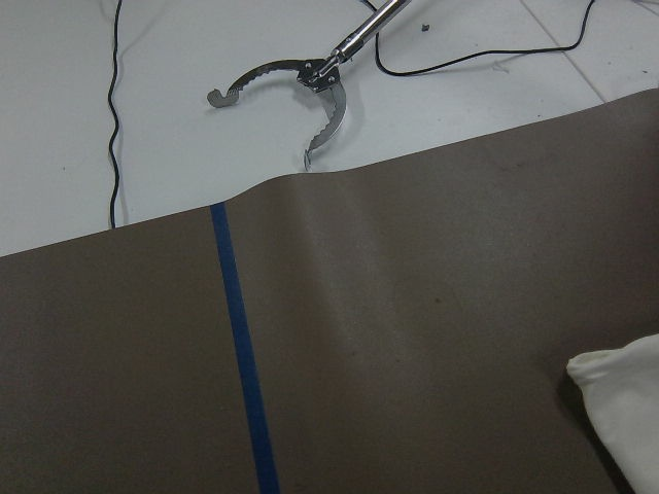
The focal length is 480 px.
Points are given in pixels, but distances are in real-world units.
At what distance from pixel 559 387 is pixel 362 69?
42.1cm

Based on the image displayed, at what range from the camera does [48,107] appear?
558 mm

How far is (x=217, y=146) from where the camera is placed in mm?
512

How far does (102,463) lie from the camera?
0.258 meters

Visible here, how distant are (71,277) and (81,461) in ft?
0.392

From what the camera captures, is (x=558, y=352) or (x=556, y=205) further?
(x=556, y=205)

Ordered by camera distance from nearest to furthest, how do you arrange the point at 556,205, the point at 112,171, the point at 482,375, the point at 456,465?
1. the point at 456,465
2. the point at 482,375
3. the point at 556,205
4. the point at 112,171

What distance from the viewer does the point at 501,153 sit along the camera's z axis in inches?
13.73

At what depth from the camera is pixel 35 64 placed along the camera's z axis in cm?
60.1

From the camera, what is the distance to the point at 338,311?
294 millimetres

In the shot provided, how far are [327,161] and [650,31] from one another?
423 mm

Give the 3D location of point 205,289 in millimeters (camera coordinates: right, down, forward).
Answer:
(-80, 26, 308)

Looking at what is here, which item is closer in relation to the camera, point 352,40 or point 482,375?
point 482,375

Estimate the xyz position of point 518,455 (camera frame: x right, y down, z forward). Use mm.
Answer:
(97, 106, 247)

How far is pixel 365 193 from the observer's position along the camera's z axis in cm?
33.8

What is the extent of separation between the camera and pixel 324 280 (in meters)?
0.305

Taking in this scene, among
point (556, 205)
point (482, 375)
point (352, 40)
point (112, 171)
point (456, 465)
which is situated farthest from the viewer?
point (352, 40)

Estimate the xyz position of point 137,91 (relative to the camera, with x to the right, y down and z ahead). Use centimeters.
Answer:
(-22.7, -18.7, 56.4)

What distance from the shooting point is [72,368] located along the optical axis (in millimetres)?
286

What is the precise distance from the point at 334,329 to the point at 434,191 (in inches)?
4.84

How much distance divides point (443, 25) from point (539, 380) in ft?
1.578

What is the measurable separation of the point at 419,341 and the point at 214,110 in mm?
380

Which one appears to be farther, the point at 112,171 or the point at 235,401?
the point at 112,171
